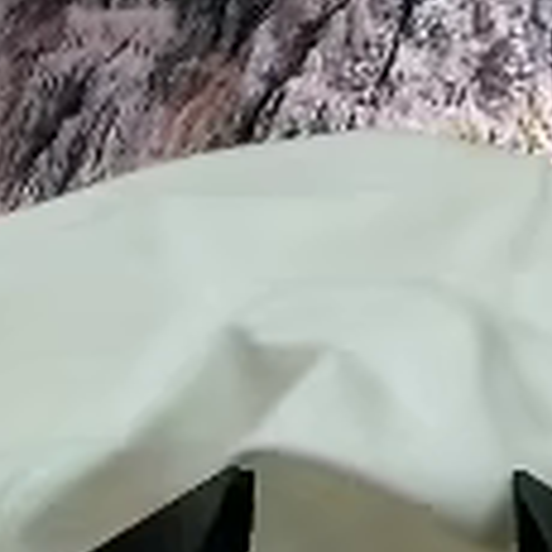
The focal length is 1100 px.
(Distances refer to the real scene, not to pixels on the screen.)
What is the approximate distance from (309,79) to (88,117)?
0.09m

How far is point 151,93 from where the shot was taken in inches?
15.23

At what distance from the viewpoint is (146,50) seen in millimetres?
390

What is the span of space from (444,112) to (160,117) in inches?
3.96

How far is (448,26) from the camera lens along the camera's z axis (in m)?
0.34

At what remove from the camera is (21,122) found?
0.41 metres

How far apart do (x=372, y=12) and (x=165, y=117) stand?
80mm

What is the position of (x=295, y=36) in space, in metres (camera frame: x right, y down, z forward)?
(0.006, -0.079, 0.366)

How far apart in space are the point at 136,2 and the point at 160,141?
5.2cm

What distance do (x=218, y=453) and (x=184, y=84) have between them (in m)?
0.14

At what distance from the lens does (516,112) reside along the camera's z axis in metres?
0.33

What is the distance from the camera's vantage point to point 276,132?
366 mm

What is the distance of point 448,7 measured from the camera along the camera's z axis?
34.6 centimetres

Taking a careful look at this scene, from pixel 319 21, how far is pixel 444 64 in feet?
0.15

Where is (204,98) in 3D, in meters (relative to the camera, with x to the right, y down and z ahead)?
(-0.024, -0.060, 0.378)

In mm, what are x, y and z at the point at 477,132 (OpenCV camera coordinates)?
(61, -44, 338)

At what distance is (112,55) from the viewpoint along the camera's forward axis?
0.40 m

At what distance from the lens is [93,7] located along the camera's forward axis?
40.1cm
